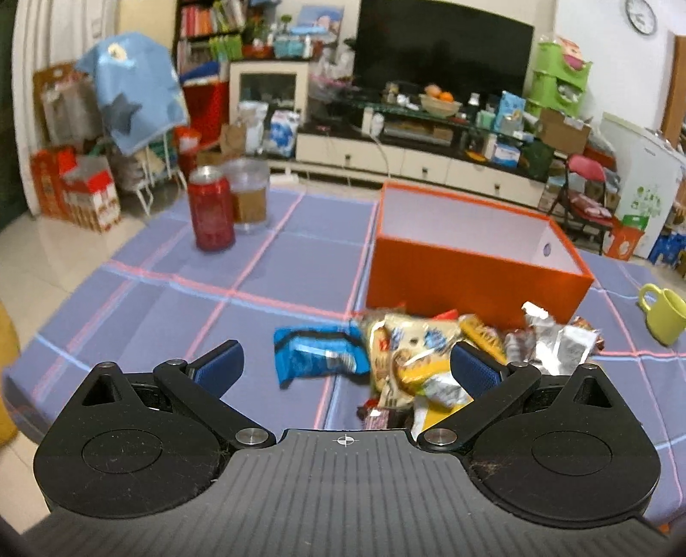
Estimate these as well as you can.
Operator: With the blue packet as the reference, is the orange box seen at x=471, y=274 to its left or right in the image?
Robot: right
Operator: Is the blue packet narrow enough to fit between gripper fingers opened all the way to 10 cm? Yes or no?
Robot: yes
